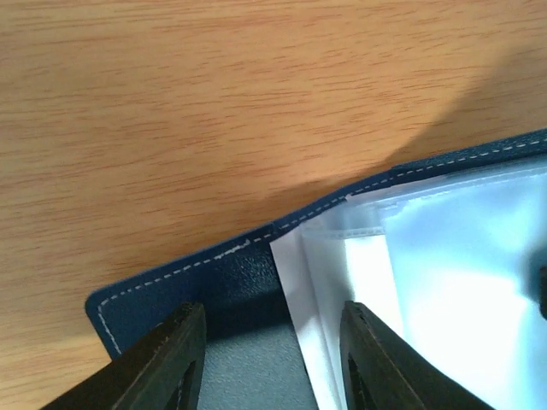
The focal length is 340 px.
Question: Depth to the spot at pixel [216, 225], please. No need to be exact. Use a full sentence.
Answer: The z-distance from the camera to the spot at pixel [216, 225] is 4 in.

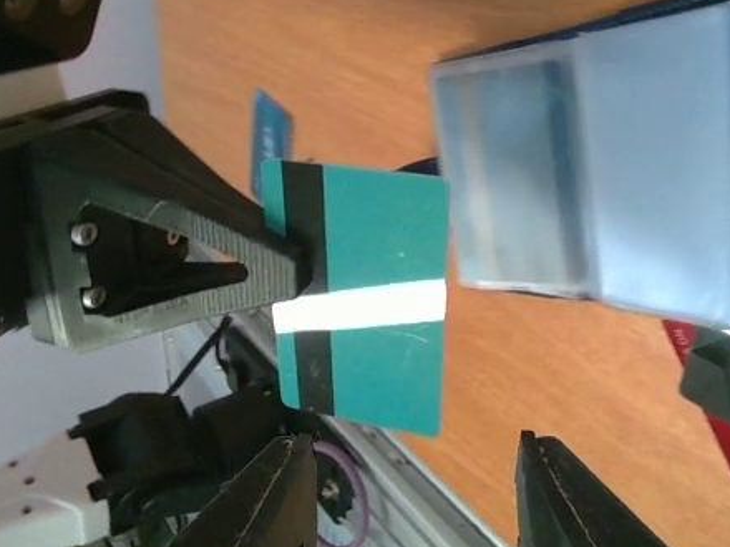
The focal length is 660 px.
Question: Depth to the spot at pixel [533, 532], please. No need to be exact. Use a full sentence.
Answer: The z-distance from the camera to the spot at pixel [533, 532] is 3 in.

